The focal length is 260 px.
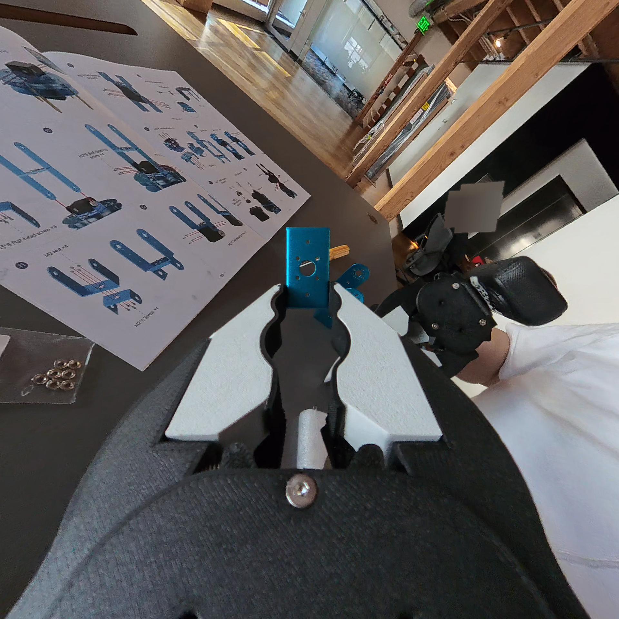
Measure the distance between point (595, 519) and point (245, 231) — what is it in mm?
378

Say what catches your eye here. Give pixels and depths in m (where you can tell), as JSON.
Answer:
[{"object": "instruction sheet", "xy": [110, 187], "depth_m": 0.216}, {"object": "upright blue metal bracket", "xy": [307, 268]}]

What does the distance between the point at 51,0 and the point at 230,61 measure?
5.267 m

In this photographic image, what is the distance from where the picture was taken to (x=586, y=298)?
6.604ft

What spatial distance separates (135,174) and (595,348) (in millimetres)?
474

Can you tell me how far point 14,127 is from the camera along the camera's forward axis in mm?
193

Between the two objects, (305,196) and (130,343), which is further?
(305,196)

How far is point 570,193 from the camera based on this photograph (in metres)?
4.002

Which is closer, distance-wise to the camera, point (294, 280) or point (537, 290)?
point (294, 280)

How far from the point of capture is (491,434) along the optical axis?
6.3cm

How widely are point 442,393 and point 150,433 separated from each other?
0.256ft

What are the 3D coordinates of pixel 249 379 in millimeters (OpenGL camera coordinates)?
(-18, -21, -78)

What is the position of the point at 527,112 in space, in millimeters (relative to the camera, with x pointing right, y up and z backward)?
(3165, 2866, -3769)

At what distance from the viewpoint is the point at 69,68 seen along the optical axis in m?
0.272

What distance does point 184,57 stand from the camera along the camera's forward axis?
47.2 cm

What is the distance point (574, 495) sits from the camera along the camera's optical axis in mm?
197

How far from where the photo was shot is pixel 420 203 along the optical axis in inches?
196.30

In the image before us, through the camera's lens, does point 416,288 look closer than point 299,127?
Yes
